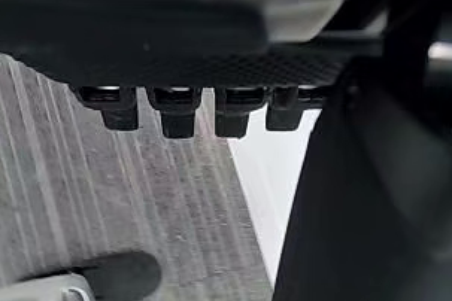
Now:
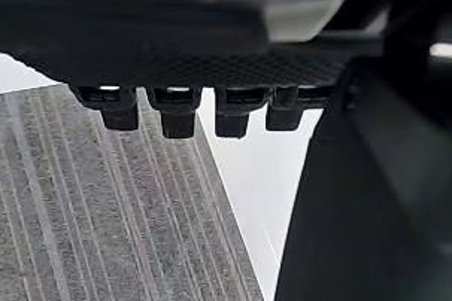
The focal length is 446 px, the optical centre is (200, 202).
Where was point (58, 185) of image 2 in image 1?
[53, 120]
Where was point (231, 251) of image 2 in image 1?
[229, 196]
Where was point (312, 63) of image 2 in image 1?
on the gripper
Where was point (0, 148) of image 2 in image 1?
out of view
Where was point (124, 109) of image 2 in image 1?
on the gripper
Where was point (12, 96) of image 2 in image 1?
hidden
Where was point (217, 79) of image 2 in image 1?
on the gripper
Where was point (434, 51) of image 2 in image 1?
on the gripper
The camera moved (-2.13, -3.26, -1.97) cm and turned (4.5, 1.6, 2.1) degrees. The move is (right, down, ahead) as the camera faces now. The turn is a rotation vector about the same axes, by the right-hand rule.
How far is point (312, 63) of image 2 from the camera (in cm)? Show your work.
Match in image 1: it moves with the camera, so can't triangulate
Depth ≈ 6.6 cm
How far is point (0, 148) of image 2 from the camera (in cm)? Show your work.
Match in image 1: out of view, so can't triangulate
Depth ≈ 64.6 cm
